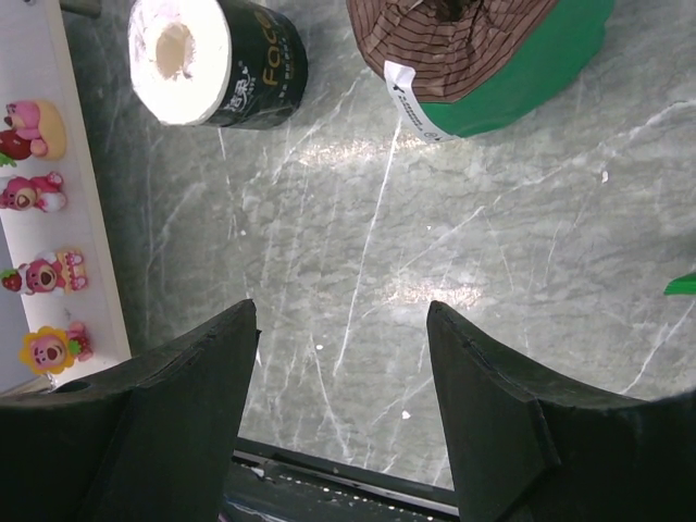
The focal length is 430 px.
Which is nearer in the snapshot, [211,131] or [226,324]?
[226,324]

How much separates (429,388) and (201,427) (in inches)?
12.53

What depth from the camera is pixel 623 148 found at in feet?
0.912

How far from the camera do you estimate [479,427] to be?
0.086 meters

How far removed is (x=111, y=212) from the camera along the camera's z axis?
547 millimetres

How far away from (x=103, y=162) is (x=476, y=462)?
58.3 cm

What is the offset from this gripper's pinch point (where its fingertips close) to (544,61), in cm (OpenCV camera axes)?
(10.1, -11.9, 6.6)

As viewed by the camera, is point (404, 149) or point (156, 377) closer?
point (156, 377)

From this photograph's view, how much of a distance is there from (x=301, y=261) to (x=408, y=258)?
11.2 cm

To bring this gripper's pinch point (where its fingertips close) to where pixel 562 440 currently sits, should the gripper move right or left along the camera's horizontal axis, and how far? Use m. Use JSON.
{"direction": "right", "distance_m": 0.030}

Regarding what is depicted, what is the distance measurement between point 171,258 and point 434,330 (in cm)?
45.0

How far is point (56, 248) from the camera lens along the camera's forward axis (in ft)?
1.655

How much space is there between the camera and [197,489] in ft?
0.310

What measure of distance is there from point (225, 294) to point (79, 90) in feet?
1.038

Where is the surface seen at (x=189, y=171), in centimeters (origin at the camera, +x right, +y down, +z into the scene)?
(-18.1, -9.5, 46.5)

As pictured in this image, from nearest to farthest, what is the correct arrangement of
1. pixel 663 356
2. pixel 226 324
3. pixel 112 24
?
pixel 226 324 → pixel 663 356 → pixel 112 24

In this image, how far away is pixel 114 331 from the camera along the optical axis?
49.3cm

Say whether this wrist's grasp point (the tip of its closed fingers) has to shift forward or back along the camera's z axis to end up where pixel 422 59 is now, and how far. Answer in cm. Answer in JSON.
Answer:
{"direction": "forward", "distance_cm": 6.4}

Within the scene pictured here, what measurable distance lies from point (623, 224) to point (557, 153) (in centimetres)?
6.5

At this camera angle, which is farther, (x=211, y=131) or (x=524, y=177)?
(x=211, y=131)

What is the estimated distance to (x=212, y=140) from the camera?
44.0 cm

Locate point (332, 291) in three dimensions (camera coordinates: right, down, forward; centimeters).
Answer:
(-2.3, 3.2, 41.3)

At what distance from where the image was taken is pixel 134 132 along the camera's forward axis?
0.493 m

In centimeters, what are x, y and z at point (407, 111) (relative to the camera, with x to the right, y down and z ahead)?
(2.9, -8.2, 23.8)

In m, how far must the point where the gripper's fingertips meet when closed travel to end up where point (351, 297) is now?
0.256

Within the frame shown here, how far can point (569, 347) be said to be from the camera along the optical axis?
0.323 meters

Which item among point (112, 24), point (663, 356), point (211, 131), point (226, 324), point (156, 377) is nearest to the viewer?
point (156, 377)
